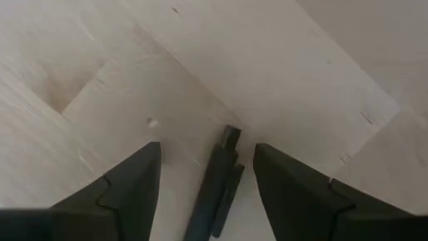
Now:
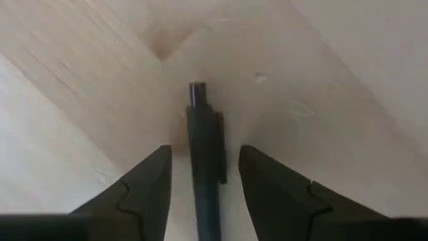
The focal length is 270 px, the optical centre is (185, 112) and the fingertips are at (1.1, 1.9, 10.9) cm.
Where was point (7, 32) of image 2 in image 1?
out of view
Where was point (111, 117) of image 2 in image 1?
[10, 168]
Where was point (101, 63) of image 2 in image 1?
out of view
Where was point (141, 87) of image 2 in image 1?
[39, 138]
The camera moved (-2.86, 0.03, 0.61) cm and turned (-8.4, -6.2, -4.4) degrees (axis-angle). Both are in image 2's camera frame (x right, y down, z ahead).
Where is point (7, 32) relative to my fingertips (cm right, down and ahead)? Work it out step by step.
In image 1: out of view, so can't triangulate
Estimated depth: about 10.8 cm
Right of the camera: about -7.3 cm
Down from the camera: about -3.2 cm
From the fingertips = (right, down, depth) - fingertips = (-7.3, -3.2, 10.8) - (1.1, 1.9, 10.9) = (-8.4, -5.1, -0.1) cm
Between the fingers? no
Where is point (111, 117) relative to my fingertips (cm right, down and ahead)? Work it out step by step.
In image 1: (10, 168)
Lens distortion: small
Without the rotation = (10, 168) rotated by (8.4, 6.2, 4.4) degrees = (49, 114)
Shift in x = 49 - 111 = -62 px
Pixels from centre = 49 - 185 = -136 px
Depth = (focal length * move right - pixels from centre * move ahead) / shift = (270 * (-2.86) - (-136) * 0.61) / (-62) = (-772.2 - (-82.96)) / (-62) = -689.24 / (-62) = 11.1 cm
Right of the camera = (x - centre x) * depth / focal length = (111 - 185) * 11.1 / 270 = -3.0 cm
Down from the camera = (y - centre y) * depth / focal length = (117 - 112) * 11.1 / 270 = 0.2 cm
From the fingertips = (right, down, depth) - fingertips = (-3.0, 0.2, 11.1) - (1.1, 1.9, 10.9) = (-4.1, -1.7, 0.2) cm
Between the fingers? maybe
